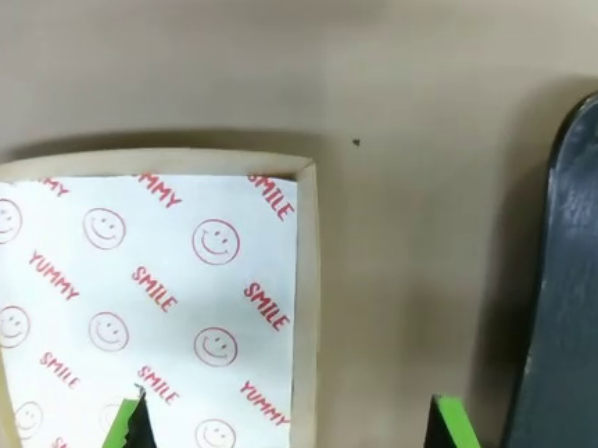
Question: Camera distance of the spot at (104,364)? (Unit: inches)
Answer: 7.8 in

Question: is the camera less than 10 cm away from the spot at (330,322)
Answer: no

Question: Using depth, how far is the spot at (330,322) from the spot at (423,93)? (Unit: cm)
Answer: 9.2 cm

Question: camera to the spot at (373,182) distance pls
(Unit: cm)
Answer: 17.8 cm

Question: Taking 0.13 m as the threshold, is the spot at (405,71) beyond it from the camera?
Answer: yes

